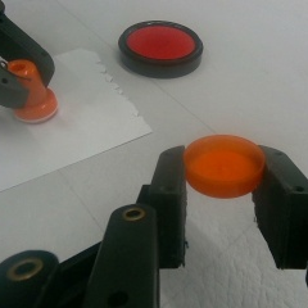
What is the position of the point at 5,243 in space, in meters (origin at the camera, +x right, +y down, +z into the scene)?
(-0.067, 0.041, 0.138)

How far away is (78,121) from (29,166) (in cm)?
4.1

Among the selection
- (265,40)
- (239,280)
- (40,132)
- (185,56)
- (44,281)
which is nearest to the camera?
(44,281)

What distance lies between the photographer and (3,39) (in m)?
0.178

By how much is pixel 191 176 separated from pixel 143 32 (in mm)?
197

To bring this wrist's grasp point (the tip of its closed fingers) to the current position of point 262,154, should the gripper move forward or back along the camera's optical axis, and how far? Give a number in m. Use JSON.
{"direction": "back", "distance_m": 0.029}

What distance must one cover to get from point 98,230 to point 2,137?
0.285 feet

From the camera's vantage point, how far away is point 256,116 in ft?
0.630

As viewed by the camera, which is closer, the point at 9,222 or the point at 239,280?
the point at 239,280

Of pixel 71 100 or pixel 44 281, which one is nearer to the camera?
pixel 44 281

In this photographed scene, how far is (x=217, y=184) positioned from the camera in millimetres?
75

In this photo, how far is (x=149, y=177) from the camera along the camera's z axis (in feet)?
0.525

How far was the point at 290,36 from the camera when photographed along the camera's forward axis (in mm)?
267

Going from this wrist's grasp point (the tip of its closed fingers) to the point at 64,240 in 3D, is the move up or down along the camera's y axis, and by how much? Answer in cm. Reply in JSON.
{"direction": "down", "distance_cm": 3.4}

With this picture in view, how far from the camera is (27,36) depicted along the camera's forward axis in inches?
7.16

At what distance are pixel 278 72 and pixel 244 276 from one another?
6.94 inches

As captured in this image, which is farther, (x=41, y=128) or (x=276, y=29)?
(x=276, y=29)

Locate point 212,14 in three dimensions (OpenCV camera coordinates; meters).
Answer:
(0.063, -0.149, 0.291)

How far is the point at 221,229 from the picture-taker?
139 mm

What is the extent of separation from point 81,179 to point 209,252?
79mm

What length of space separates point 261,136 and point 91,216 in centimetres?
11.6

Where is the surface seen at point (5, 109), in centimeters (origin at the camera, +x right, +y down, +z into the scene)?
(-9.4, -2.9, 19.5)

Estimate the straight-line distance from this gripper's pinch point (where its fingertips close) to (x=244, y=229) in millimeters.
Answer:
48

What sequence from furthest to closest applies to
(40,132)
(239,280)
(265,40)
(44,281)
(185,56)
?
1. (265,40)
2. (185,56)
3. (40,132)
4. (239,280)
5. (44,281)

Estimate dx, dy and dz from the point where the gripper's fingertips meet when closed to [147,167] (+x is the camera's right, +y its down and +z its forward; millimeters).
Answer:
(-29, 1, 55)

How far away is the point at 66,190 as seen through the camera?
155 mm

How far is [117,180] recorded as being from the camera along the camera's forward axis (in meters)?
0.159
